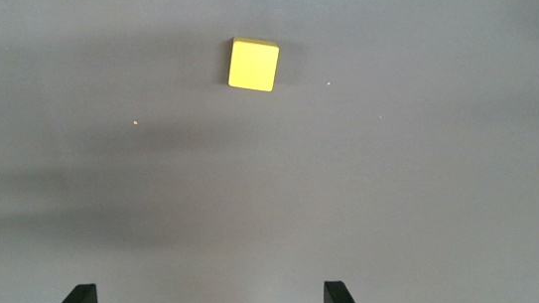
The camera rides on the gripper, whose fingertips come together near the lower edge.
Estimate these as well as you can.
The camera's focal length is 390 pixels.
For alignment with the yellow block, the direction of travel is right.
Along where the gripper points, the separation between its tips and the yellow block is 276 millimeters.
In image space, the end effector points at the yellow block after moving up.
